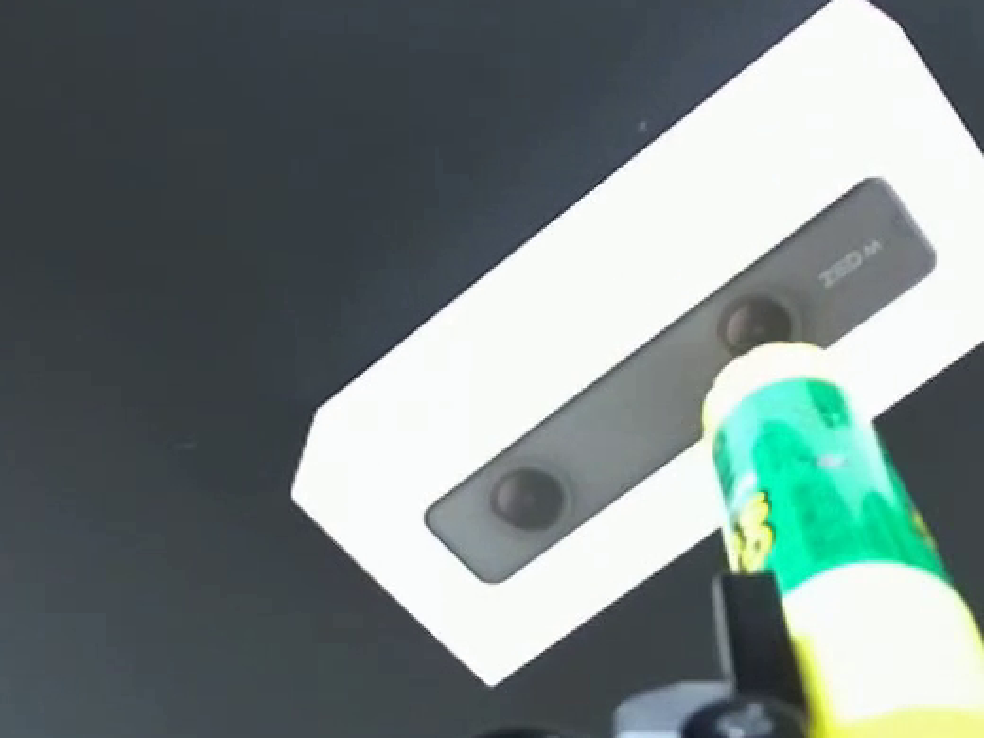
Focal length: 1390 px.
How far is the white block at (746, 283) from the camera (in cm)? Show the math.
True size ≈ 15.3 cm
Edge pixels: (354, 561), (966, 128)
Size in pixels = √((966 − 354)² + (561 − 128)²) = 750 px
Depth = focal length × true size / size in pixels = 1390 × 15.3 / 750 = 28.4 cm
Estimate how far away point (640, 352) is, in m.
0.282
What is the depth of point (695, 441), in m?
0.293
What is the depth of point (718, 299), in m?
0.278
